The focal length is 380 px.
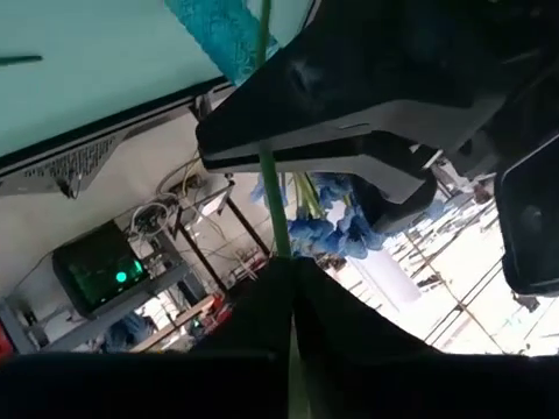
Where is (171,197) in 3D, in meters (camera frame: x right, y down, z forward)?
(-0.830, -0.093, 2.860)

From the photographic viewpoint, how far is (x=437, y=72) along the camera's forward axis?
104mm

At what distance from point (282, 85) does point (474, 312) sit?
4.55 metres

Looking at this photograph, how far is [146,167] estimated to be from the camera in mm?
2276

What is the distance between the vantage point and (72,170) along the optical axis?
88.4 centimetres

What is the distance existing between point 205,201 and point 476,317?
3046mm

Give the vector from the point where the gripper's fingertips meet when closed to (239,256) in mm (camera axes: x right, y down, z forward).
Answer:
(-381, 420, 3385)

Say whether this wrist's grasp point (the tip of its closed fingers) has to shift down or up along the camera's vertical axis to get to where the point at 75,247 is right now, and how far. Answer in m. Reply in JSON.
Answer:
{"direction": "down", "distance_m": 0.232}

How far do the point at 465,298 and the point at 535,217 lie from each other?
4.45m

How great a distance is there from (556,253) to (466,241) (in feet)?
14.84

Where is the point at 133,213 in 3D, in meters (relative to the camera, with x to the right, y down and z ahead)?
(-1.056, 0.030, 2.663)

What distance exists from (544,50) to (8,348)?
3001mm

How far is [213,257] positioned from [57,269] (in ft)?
4.44

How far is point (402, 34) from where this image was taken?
11.0 centimetres

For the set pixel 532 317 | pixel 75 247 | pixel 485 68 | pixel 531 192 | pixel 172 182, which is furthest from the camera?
pixel 532 317

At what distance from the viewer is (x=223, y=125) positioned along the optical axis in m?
0.12

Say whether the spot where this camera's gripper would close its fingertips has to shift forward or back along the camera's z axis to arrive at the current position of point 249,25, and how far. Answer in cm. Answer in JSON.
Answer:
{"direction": "forward", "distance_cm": 21.8}

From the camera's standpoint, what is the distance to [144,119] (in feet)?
1.47

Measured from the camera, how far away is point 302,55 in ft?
0.38

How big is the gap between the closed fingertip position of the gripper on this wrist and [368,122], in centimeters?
4.9

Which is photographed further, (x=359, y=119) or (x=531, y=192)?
(x=531, y=192)

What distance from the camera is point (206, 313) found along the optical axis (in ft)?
9.72

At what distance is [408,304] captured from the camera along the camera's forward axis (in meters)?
4.13

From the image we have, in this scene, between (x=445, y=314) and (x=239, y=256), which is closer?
(x=239, y=256)

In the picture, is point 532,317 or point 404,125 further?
point 532,317

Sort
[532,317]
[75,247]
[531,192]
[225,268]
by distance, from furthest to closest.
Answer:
[532,317] → [225,268] → [75,247] → [531,192]

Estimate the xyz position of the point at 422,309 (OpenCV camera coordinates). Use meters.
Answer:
(1.519, 1.067, 4.118)
